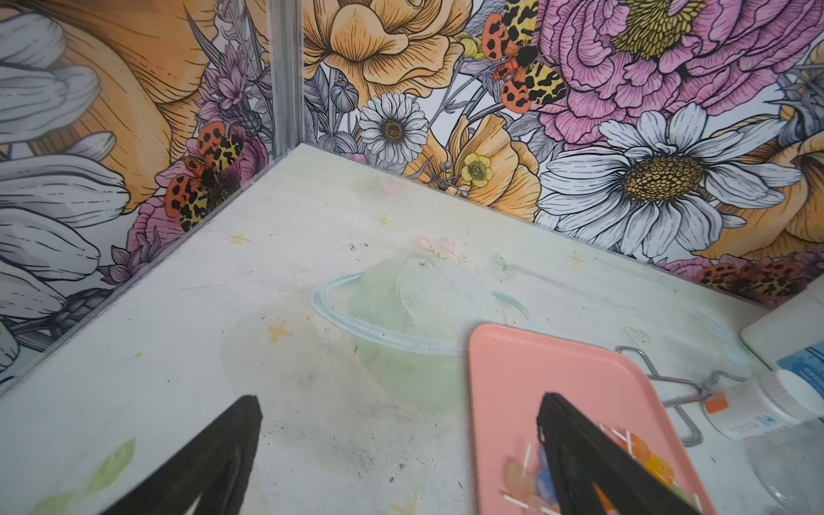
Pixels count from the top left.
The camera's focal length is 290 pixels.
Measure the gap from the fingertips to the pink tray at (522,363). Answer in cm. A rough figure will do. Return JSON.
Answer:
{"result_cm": 27}
